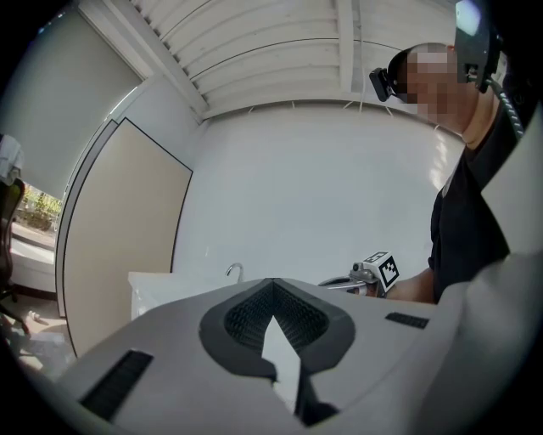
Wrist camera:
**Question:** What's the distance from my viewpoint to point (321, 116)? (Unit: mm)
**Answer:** 1090 mm

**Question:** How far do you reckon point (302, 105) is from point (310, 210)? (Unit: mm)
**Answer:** 1346 mm

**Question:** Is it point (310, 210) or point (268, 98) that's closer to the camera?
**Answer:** Point (310, 210)

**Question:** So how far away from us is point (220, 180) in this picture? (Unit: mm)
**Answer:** 1150 mm

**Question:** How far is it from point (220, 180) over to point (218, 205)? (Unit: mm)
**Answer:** 263 mm

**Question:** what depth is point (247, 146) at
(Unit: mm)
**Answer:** 1206 mm

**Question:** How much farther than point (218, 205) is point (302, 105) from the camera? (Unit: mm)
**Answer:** 172 mm

